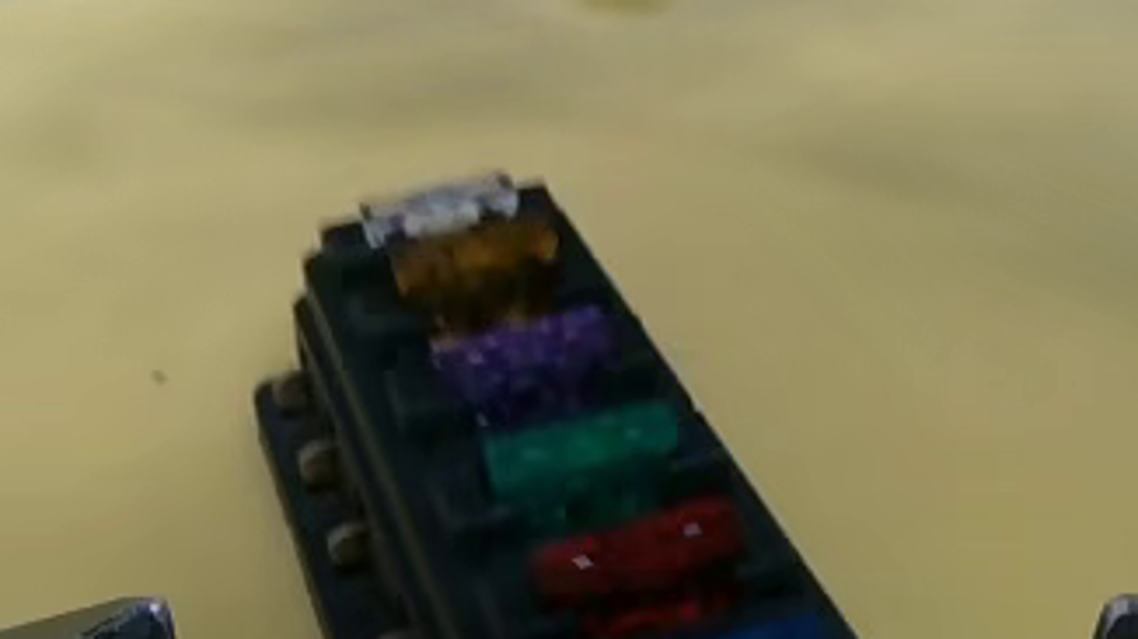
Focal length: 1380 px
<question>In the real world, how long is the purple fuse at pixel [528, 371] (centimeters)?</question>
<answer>1.8 cm.</answer>
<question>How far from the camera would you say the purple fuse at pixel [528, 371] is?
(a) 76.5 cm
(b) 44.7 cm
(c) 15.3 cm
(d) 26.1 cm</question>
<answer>(c)</answer>
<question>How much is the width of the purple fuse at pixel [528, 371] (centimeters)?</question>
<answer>1.1 cm.</answer>
